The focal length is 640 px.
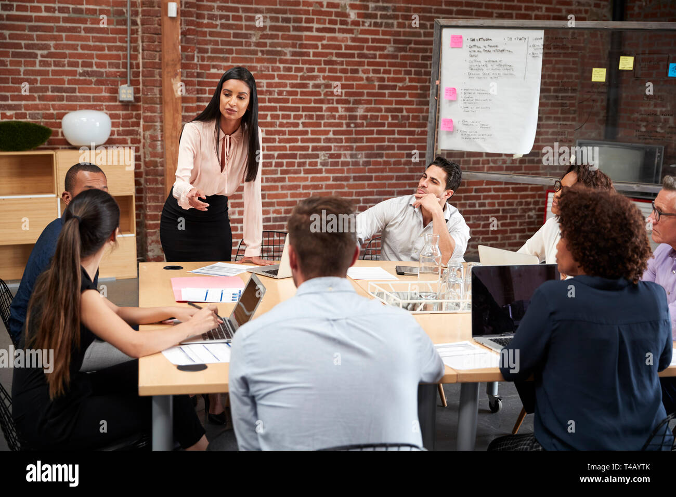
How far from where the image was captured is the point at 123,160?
17.7 ft

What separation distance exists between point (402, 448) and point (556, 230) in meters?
2.26

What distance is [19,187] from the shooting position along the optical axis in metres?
5.30

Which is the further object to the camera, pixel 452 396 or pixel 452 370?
pixel 452 396

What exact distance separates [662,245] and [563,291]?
1162mm

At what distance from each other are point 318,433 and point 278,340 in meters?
0.22

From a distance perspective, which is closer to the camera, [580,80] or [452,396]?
[452,396]

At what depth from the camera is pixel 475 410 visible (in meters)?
2.06

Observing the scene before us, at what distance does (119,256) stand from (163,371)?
3836 mm

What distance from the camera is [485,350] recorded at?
6.98 ft

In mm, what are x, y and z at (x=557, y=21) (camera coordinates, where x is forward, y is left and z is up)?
(4590, -1570, 1622)

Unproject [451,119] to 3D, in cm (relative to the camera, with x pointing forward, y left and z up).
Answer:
(503, -89, 101)

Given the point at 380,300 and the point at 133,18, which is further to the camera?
the point at 133,18

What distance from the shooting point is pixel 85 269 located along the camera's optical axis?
2.01m

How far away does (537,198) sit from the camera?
708cm

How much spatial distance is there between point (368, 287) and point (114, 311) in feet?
3.53

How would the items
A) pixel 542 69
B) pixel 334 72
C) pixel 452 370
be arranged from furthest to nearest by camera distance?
1. pixel 334 72
2. pixel 542 69
3. pixel 452 370

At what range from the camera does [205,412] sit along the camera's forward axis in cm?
315

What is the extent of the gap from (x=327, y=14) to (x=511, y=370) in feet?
16.0

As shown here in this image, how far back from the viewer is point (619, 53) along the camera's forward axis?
4.59 meters

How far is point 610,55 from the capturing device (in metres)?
4.65

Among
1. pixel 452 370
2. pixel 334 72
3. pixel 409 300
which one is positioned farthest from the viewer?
pixel 334 72

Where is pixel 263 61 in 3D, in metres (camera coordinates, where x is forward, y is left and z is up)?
(5.84, 0.68, 1.71)
